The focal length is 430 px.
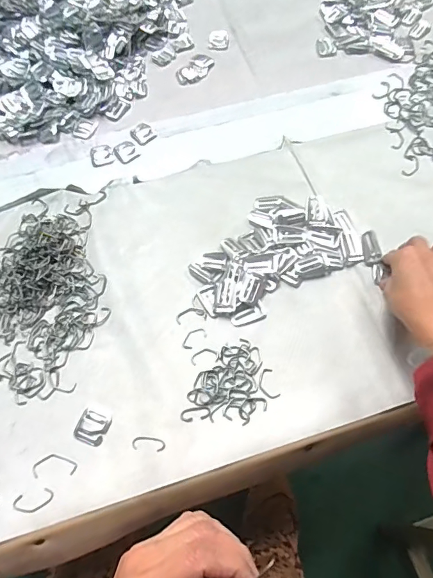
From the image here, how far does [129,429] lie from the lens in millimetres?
442

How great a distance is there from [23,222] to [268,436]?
0.408m

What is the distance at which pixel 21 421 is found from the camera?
45.5 centimetres

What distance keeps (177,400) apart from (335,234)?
11.02 inches

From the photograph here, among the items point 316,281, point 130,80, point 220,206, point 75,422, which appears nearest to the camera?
point 75,422

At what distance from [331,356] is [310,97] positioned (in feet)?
1.338

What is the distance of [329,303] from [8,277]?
1.271 feet

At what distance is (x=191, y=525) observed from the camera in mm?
281

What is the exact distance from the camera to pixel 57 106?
646 mm

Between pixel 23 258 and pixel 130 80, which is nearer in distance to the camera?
pixel 23 258

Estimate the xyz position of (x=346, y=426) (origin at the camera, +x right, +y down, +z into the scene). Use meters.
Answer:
(0.133, 0.140, 0.436)

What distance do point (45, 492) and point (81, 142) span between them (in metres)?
0.466

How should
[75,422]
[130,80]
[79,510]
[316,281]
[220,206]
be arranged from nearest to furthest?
[79,510] → [75,422] → [316,281] → [220,206] → [130,80]

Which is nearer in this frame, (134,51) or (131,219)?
(131,219)

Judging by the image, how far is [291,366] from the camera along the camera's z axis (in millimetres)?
466

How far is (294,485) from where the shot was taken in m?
1.152

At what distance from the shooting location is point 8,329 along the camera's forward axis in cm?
49.7

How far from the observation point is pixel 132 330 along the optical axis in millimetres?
495

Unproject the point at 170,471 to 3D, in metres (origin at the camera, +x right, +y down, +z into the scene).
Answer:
(-0.046, 0.180, 0.423)

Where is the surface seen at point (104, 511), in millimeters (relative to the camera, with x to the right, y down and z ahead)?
(-106, 212, 407)

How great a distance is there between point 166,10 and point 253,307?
572 mm

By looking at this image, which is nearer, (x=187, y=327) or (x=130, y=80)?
(x=187, y=327)

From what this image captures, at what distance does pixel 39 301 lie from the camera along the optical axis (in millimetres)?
509
